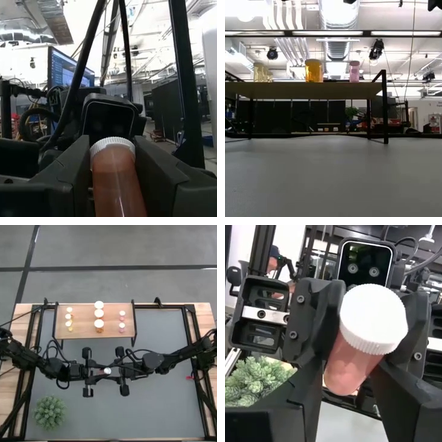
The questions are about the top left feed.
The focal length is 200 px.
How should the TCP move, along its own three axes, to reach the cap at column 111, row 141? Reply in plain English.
Roughly 0.001 meters left, 0.008 meters up and 0.011 meters back.
